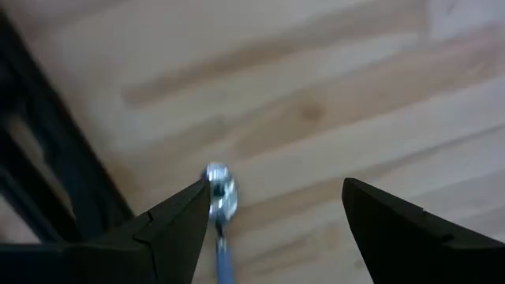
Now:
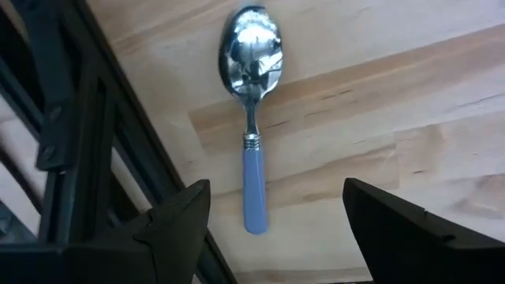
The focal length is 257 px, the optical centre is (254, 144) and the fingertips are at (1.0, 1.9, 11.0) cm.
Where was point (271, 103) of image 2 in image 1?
[232, 220]
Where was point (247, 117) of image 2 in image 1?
[218, 230]
